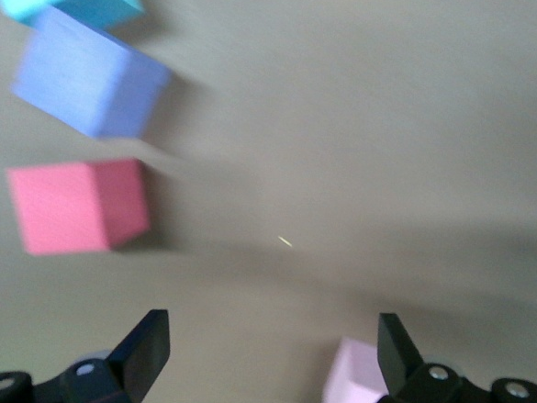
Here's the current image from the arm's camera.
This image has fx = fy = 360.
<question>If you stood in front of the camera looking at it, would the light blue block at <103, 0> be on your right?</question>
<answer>yes</answer>
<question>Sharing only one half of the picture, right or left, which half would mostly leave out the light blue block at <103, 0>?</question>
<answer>right</answer>
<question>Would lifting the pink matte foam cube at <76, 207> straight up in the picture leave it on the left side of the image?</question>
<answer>yes</answer>
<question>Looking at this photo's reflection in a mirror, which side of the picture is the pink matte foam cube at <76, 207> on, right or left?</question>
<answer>right</answer>
